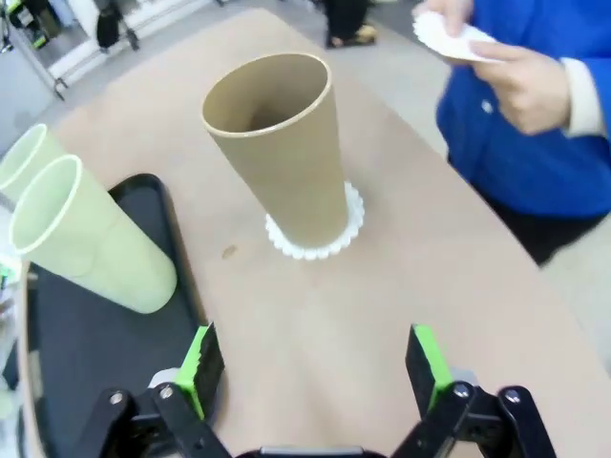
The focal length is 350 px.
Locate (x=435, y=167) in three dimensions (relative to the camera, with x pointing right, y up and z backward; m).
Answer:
(0.130, 0.075, -0.330)

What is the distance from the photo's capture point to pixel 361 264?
298mm

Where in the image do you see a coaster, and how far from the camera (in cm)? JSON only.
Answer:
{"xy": [310, 250], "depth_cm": 31.5}

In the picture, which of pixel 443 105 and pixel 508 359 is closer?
pixel 508 359

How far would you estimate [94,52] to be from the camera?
2896 millimetres

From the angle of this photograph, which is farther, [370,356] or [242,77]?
[370,356]

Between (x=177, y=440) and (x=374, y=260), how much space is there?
0.801 ft

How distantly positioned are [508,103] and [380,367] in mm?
251

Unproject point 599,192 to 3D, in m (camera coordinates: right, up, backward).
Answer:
(0.365, 0.062, -0.320)

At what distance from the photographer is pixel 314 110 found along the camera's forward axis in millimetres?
177

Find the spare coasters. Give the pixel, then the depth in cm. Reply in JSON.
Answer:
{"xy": [444, 32], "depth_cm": 27.3}

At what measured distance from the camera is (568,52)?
0.224m

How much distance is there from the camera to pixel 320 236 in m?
0.293

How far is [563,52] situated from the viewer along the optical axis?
22.8 centimetres

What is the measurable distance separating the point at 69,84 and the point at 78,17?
837 mm

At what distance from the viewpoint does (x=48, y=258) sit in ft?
0.625

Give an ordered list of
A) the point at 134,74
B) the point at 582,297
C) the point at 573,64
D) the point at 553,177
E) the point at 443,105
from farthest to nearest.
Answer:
the point at 582,297
the point at 134,74
the point at 443,105
the point at 553,177
the point at 573,64

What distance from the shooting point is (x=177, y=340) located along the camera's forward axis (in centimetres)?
29.8

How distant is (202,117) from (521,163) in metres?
0.381
